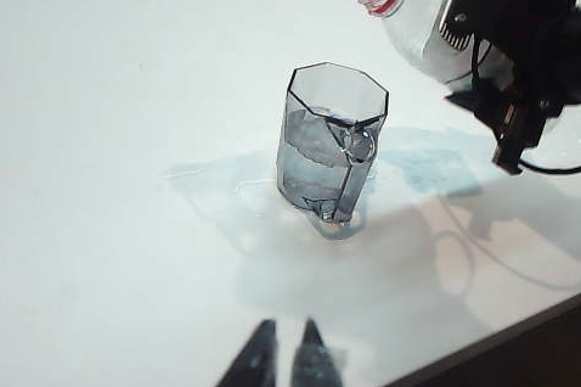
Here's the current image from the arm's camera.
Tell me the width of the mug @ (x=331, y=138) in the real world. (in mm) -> 77 mm
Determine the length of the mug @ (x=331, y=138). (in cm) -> 12.4 cm
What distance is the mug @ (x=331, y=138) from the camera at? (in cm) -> 40.1 cm
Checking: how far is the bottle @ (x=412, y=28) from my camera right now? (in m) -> 0.415 m
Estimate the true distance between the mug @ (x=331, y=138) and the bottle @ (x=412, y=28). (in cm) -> 10.3 cm
